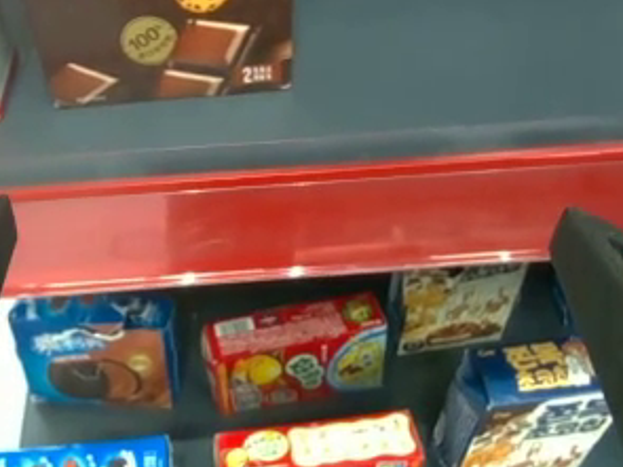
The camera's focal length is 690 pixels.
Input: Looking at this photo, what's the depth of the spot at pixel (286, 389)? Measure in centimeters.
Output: Maybe 57.8 centimeters.
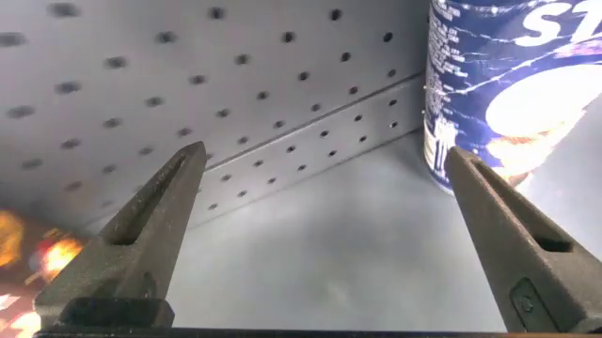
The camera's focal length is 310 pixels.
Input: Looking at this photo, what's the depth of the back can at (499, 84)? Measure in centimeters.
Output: Maybe 11.6 centimeters.
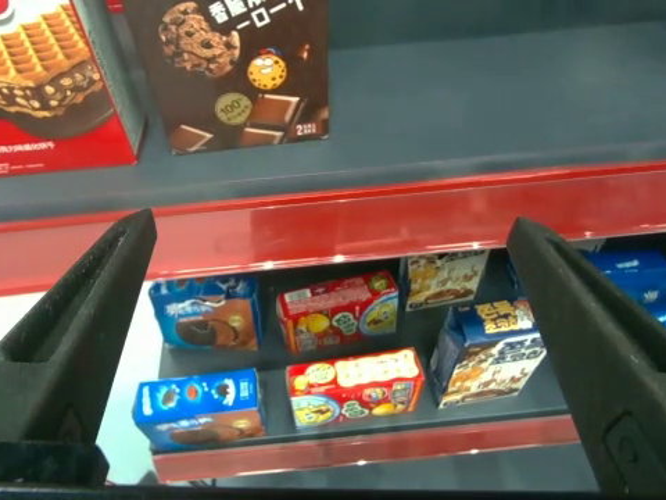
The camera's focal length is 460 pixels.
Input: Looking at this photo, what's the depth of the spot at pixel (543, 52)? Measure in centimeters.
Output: Maybe 31.4 centimeters.
